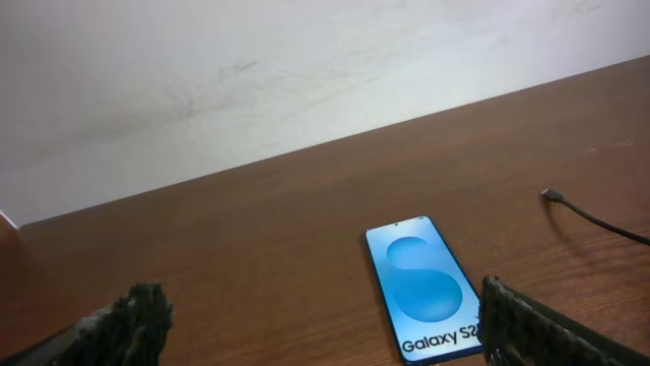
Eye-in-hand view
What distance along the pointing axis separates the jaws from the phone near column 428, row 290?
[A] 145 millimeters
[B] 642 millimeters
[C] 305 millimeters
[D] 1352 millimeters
[A]

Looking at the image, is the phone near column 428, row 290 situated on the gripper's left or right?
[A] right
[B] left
[A]

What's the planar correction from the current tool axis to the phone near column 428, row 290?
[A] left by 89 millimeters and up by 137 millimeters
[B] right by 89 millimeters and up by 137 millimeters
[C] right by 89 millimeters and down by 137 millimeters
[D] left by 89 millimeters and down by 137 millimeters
[C]

